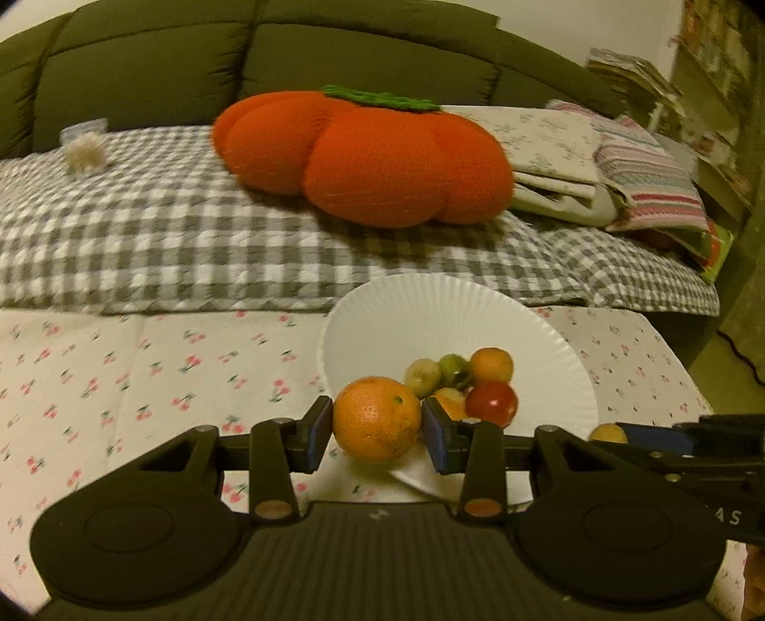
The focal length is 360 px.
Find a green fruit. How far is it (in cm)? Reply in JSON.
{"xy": [455, 369], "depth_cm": 24.5}
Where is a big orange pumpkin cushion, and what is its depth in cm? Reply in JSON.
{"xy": [367, 165], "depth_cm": 27.0}
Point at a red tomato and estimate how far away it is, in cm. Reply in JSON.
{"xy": [492, 401], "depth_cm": 22.5}
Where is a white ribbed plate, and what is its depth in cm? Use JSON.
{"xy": [391, 322], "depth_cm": 27.9}
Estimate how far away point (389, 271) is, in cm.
32.1
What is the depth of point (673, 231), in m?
0.519
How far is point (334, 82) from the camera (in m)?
0.628
